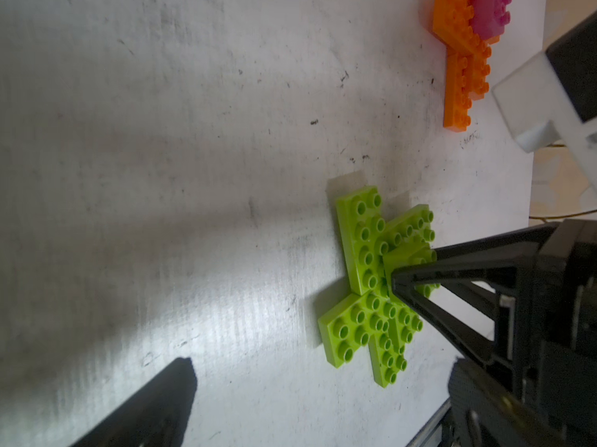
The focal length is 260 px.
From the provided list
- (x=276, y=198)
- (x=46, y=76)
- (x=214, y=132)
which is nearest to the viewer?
(x=46, y=76)

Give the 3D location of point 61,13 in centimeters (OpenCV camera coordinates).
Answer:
(-7.9, -6.7, 9.6)

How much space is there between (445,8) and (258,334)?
270mm

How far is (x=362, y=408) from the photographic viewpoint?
211mm

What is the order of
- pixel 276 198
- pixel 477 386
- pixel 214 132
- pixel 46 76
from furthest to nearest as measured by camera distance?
pixel 276 198 → pixel 214 132 → pixel 46 76 → pixel 477 386

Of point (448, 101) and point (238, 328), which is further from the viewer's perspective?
point (448, 101)

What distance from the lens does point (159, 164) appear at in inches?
4.57

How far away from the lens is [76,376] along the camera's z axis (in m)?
0.107

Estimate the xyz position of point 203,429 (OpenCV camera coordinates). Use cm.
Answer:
(-4.7, 9.7, 13.7)

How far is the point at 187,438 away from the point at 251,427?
0.035 meters

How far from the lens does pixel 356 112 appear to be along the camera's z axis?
178 mm

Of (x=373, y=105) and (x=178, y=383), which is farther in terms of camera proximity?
(x=373, y=105)

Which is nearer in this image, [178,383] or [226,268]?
[178,383]

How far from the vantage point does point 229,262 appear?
13.7 centimetres

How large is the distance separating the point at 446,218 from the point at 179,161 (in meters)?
0.258

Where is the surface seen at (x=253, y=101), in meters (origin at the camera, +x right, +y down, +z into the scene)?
(-0.022, -0.058, 0.136)

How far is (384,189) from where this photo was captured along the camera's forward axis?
0.203 m

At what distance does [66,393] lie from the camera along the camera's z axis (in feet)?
0.348

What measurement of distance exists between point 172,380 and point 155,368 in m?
0.045

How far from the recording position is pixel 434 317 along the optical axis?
0.160 metres

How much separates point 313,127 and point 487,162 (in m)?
0.288

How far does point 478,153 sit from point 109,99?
354 mm

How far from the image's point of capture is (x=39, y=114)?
95 millimetres
